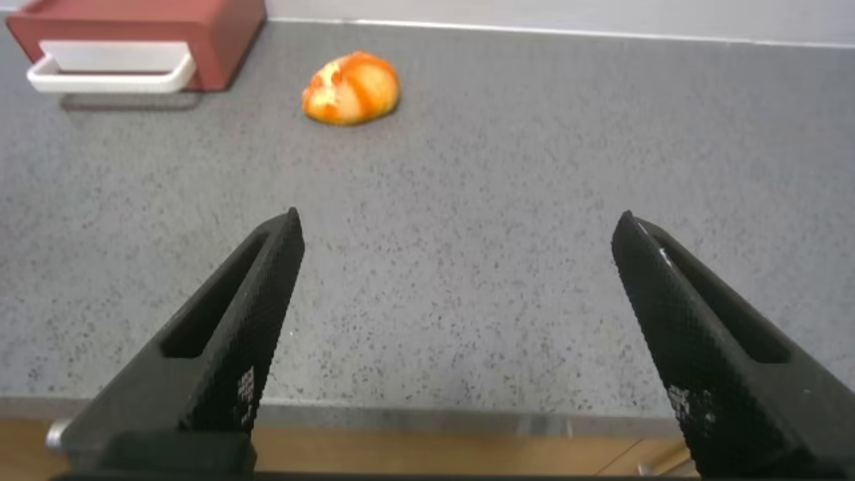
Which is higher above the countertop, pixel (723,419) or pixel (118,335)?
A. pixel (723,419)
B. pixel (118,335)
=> A
